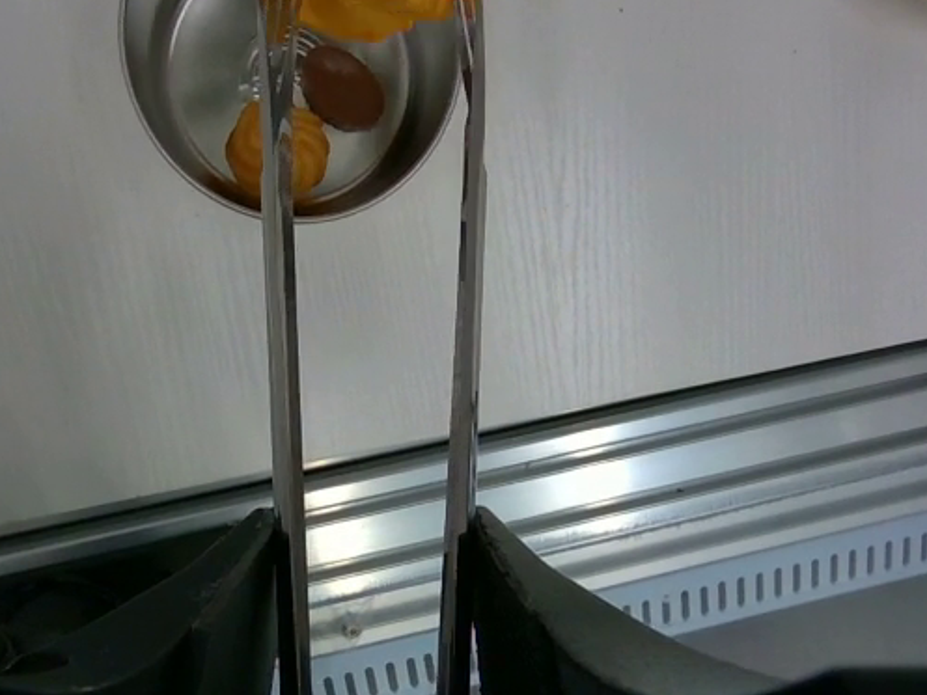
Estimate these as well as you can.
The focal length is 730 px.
Prompt: Determine whether the brown cookie @ (342, 90) is wider than 5.7 centimetres.
Response: No.

Prompt: How long is the brown cookie @ (342, 90) from one end to the other? Round it.
Response: Best guess, 4 centimetres.

